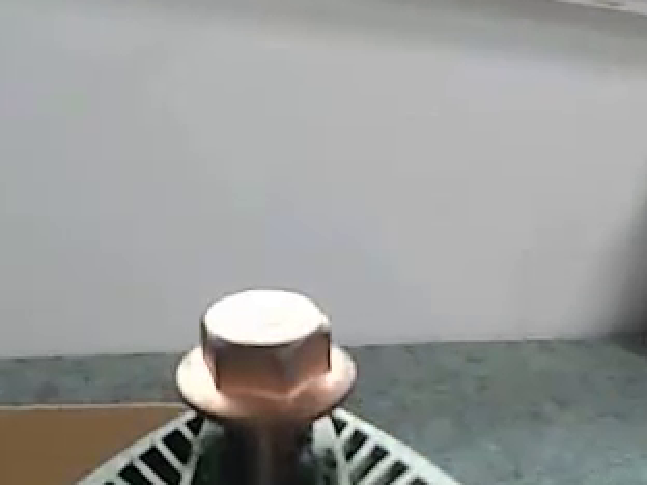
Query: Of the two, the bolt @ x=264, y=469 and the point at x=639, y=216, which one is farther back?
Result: The point at x=639, y=216 is farther.
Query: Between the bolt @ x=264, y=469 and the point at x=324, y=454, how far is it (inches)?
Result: About 0.3 inches, straight-line.
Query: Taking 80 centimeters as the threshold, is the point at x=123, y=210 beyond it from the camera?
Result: No
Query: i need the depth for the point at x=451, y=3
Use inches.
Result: Somewhere near 21.5 inches.
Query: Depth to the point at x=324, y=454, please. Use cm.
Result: Its depth is about 11.6 centimeters.
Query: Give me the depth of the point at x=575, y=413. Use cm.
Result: The depth is 59.4 centimeters.
